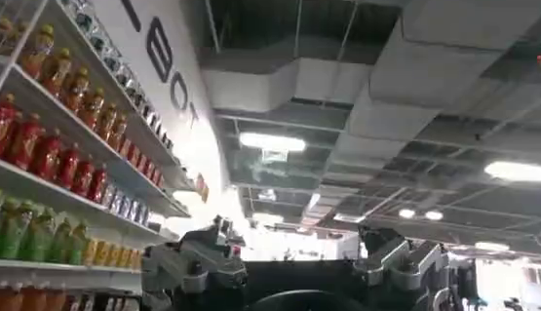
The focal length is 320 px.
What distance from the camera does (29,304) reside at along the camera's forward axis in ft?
3.40

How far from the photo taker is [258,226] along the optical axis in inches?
166.45

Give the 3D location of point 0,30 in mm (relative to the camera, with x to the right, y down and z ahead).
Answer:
(-725, -335, 871)

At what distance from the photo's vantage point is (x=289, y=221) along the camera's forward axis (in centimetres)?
423.4

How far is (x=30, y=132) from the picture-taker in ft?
3.18

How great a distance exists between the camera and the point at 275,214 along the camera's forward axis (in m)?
4.29

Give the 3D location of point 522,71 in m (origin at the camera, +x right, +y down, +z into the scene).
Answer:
(1.616, -0.535, 2.017)

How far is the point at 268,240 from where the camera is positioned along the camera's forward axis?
412.5 cm

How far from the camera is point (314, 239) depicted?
161.27 inches

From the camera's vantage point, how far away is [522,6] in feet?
4.64

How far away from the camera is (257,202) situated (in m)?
4.41
